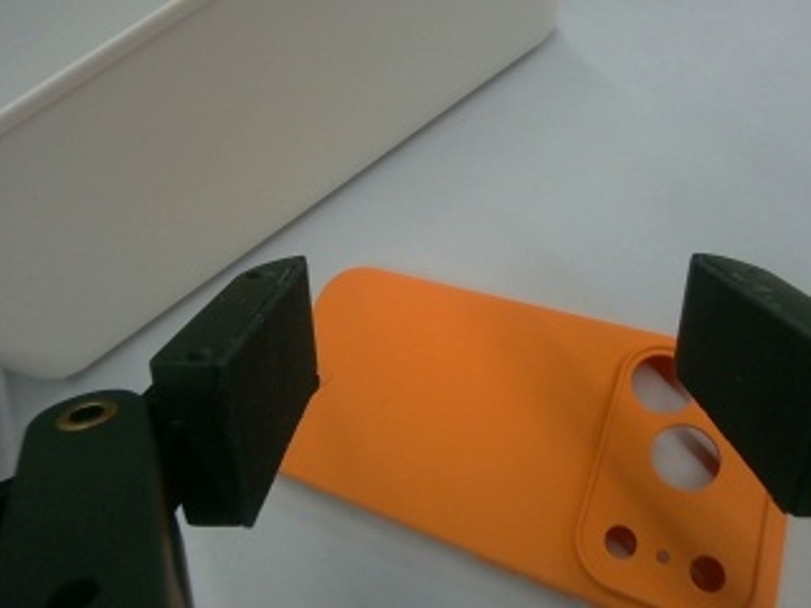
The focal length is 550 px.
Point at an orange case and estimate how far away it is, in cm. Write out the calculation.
Location: (480, 429)
Edges: (518, 570), (576, 318)
Apparent span = sqrt((576 - 518)^2 + (570 - 318)^2) = 259 px
Real span ≈ 7.3 cm
Depth = focal length * real span / apparent span = 550 * 7.3 / 259 = 15.5 cm
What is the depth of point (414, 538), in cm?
16.1
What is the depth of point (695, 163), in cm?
20.1
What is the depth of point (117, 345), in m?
0.215
